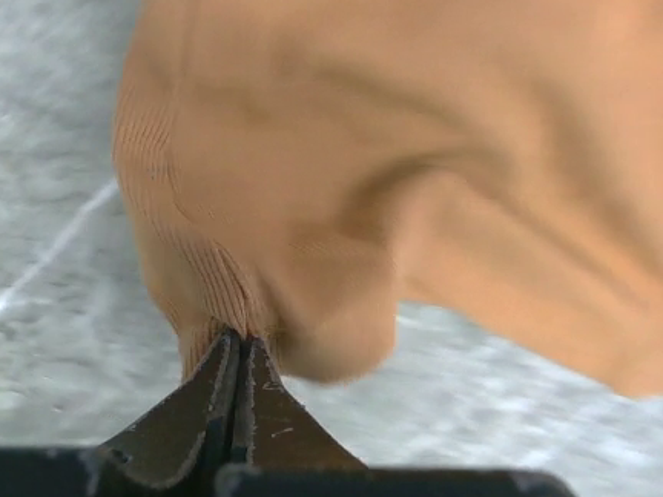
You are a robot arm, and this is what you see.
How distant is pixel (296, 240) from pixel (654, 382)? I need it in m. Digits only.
0.253
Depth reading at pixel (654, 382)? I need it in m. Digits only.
0.362
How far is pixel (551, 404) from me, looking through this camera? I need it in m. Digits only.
0.337
